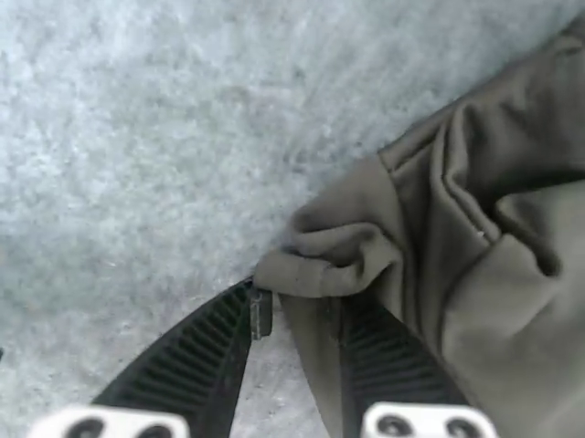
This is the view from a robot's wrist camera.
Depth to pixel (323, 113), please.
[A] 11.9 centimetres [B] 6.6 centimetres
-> A
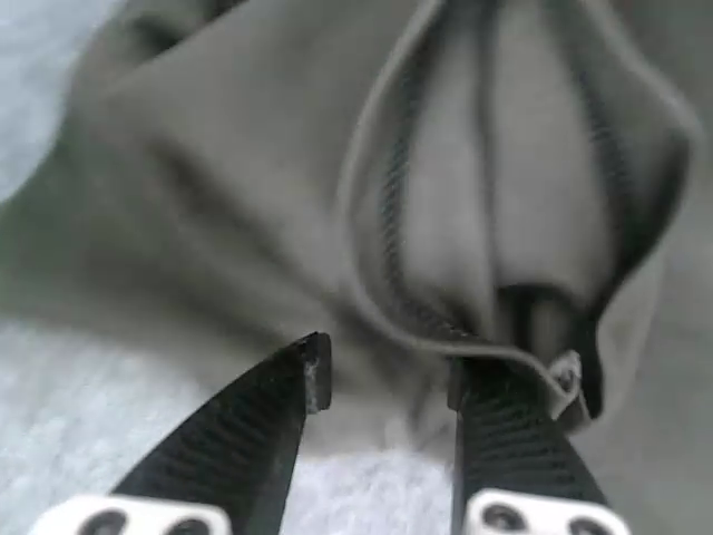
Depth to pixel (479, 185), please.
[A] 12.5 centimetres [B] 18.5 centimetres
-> A
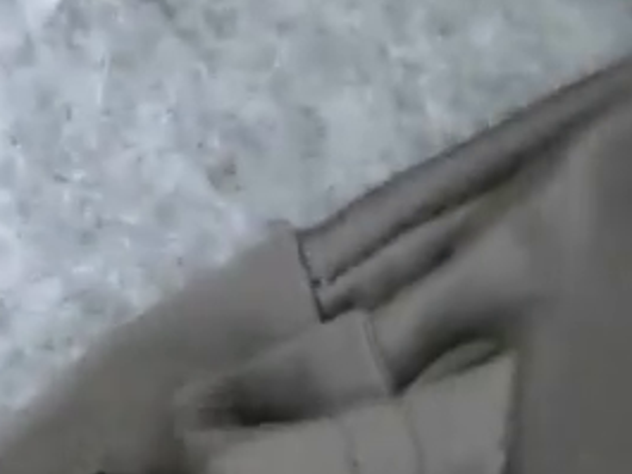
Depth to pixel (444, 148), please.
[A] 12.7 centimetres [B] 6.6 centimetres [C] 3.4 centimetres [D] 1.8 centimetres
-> A
